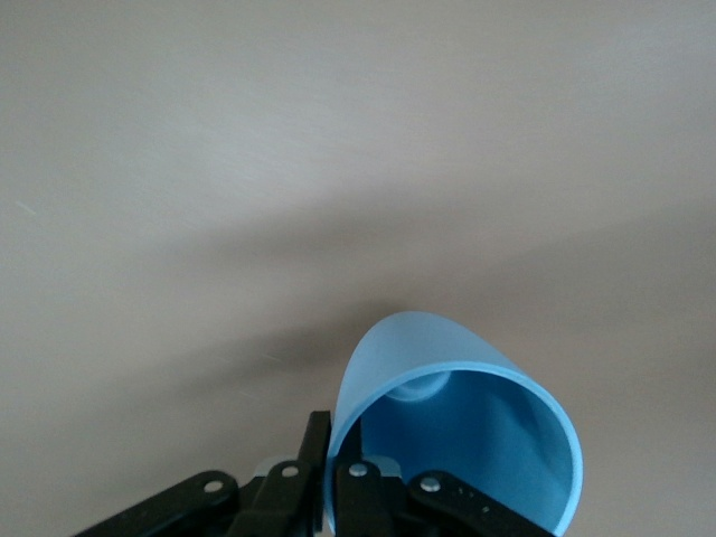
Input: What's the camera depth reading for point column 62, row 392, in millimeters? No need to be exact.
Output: 282 mm.
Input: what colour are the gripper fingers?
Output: The gripper fingers are black.
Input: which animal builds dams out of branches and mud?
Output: Beavers build dams out of branches and mud.
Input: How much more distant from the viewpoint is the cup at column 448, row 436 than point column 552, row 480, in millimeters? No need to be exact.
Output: 57 mm.
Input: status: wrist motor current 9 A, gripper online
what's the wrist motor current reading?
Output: The wrist motor current is 9 A.
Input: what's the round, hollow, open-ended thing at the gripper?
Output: It's a plastic-looking cup, tipped so you can see inside it.
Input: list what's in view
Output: A light blue cup, a black gripper with metal screws, and a plain greyish surface with soft shadows.
